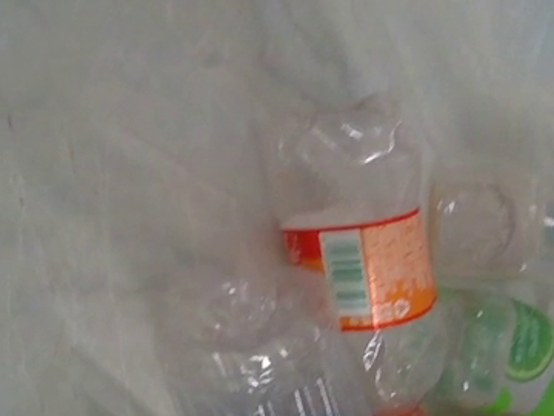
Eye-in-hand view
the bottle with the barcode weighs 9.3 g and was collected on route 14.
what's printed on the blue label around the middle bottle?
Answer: that label is actually orange and red, not blue, and it has a barcode and some small blurry print on it.
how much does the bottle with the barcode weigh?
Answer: it weighs 9.3 g.
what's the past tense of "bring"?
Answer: brought
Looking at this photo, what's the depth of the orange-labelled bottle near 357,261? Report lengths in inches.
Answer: 8.9 inches
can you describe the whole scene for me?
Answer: several see-through plastic items are bunched up toward the lower right, including a crumpled bottle with an orange label and something with green on it. the rest of the view is mostly a plain greyish surface, and the whole image is a bit blurry.
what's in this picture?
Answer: a blurry close-up of some clear plastic bottles and containers against a pale grey surface.
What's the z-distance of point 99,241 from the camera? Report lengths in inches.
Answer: 8.7 inches
